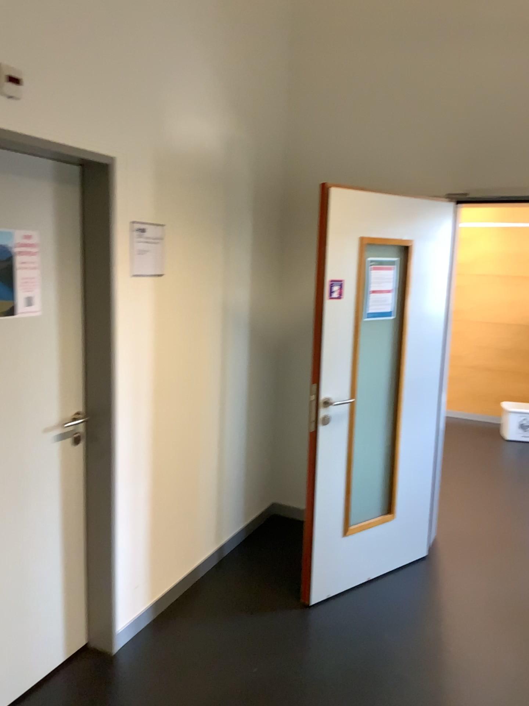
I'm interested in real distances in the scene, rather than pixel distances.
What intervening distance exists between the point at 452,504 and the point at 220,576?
6.16 feet

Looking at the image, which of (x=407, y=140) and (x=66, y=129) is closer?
(x=66, y=129)

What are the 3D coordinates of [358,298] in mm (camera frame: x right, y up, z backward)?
(456, 228, -2830)

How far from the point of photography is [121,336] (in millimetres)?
2361

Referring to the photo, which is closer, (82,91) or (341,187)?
(82,91)

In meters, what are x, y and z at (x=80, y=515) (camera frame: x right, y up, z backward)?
(-0.76, -0.70, -2.42)

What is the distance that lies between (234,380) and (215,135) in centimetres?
129

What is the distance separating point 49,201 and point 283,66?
198 cm

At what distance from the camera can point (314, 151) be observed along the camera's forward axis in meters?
3.50

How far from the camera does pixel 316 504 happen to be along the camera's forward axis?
283cm

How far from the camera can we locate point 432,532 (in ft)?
11.5

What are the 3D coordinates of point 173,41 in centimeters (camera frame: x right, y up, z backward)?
(-38, 128, -248)

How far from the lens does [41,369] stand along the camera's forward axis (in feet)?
7.06

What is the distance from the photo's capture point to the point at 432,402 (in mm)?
3238

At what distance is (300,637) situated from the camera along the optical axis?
2.62m

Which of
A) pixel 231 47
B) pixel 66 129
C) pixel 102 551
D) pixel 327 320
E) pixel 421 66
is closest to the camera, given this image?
pixel 66 129

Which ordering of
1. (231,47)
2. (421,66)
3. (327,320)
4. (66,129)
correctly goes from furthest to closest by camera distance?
(421,66) → (231,47) → (327,320) → (66,129)

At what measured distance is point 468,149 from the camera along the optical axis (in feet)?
10.3

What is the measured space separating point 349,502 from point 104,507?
1.26 metres

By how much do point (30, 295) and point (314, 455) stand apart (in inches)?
57.8

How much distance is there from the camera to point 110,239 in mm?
2270

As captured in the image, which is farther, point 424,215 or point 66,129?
point 424,215

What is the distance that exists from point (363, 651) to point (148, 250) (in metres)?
1.94
